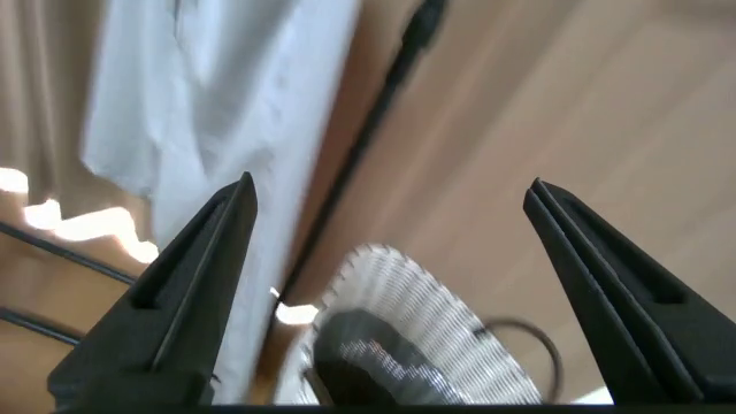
- the spot at pixel (x=384, y=311) depth: 0.71 m
- camera-to-spot at pixel (x=392, y=335) distance: 0.73 m
- the spot at pixel (x=474, y=391) depth: 0.62 m
- true distance the spot at pixel (x=474, y=391) to the spot at pixel (x=454, y=390): 0.04 m
